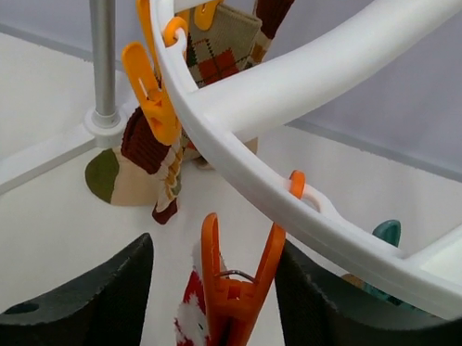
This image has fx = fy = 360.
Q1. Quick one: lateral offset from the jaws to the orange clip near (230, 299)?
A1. 7 mm to the right.

